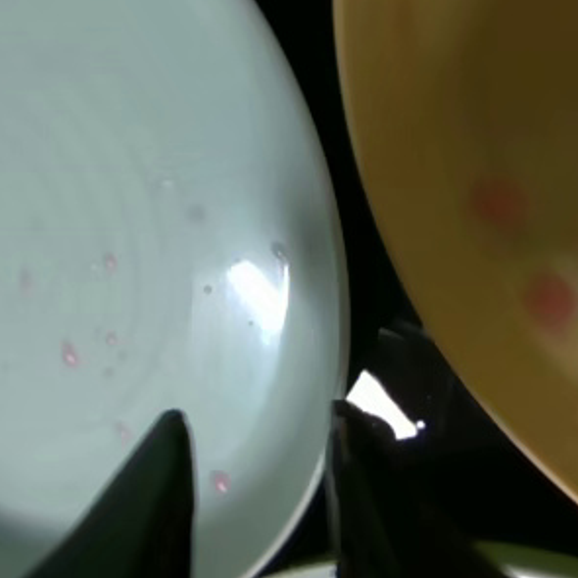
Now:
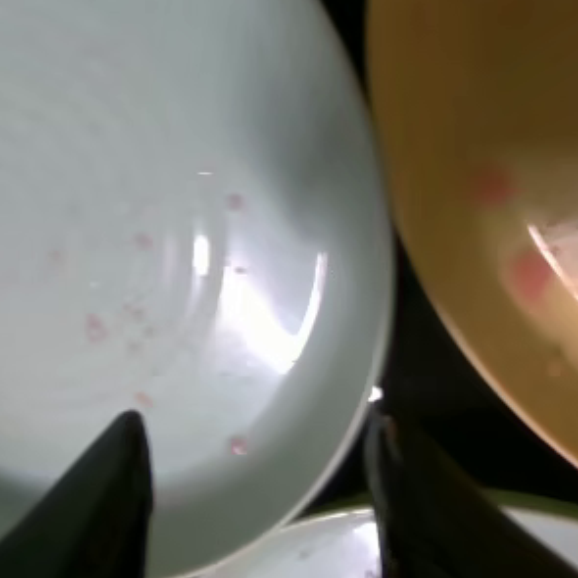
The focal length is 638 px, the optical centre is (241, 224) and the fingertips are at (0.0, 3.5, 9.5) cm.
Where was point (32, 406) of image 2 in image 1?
[15, 437]
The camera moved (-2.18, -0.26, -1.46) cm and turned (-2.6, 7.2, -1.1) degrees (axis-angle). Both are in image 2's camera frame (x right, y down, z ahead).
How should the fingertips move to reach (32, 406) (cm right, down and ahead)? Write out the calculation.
Match in image 1: (15, 437)
Lens distortion: small
Without the rotation = (15, 437) rotated by (2.6, -7.2, 1.1) degrees = (-80, 411)
Shift in x = -80 - 32 = -112 px
Pixels from centre = -80 - 241 = -321 px
Depth = (focal length * move right - pixels from centre * move ahead) / shift = (638 * (-2.18) - (-321) * (-1.46)) / (-112) = (-1390.84 - 468.66) / (-112) = -1859.5 / (-112) = 16.6 cm
Right of the camera = (x - centre x) * depth / focal length = (32 - 241) * 16.6 / 638 = -5.4 cm
Down from the camera = (y - centre y) * depth / focal length = (406 - 224) * 16.6 / 638 = 4.7 cm
Offset = (right, down, depth) - fingertips = (-5.4, 4.7, 16.6) - (0.0, 3.5, 9.5) = (-5.4, 1.2, 7.1) cm
Between the fingers? no
